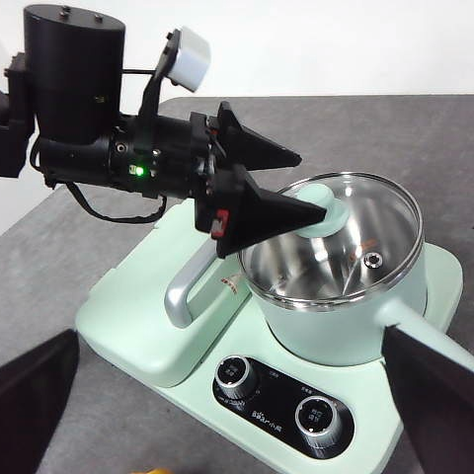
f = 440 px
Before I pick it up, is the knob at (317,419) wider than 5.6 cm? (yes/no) No.
